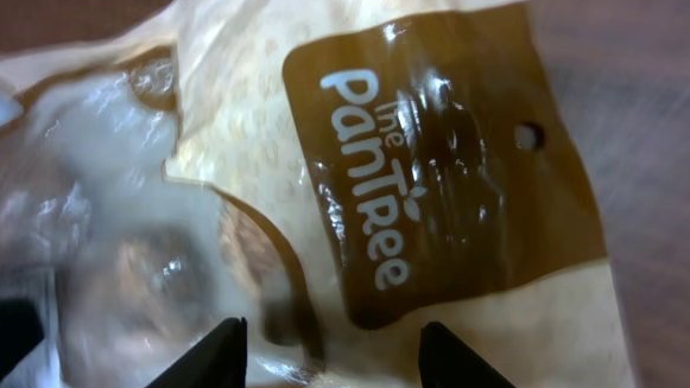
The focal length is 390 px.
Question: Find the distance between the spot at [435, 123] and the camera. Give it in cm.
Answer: 10.4

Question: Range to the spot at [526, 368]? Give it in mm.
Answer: 104

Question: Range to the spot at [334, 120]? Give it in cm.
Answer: 11.2

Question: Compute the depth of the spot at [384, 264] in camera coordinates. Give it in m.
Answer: 0.107

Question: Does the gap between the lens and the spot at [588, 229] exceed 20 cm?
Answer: No.

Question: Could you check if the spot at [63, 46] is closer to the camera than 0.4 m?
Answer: Yes.

